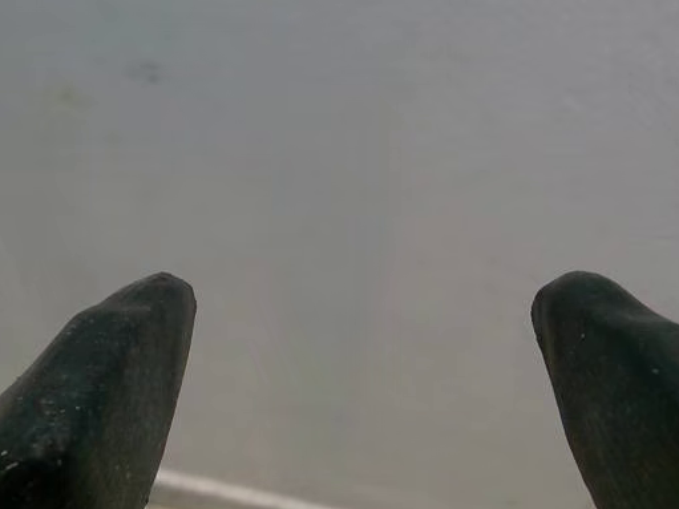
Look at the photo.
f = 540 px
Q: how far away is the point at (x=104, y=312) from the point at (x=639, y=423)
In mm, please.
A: As the crow flies, the point at (x=639, y=423) to the point at (x=104, y=312) is 75 millimeters.
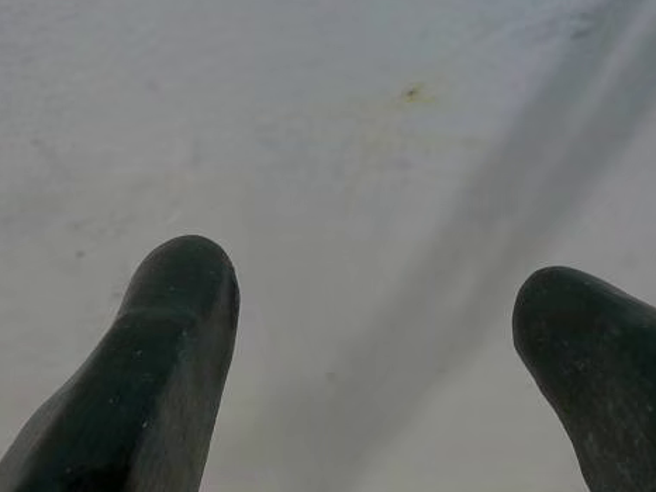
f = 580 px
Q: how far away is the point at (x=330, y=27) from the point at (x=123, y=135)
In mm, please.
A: As the crow flies, the point at (x=123, y=135) to the point at (x=330, y=27) is 117 millimeters.
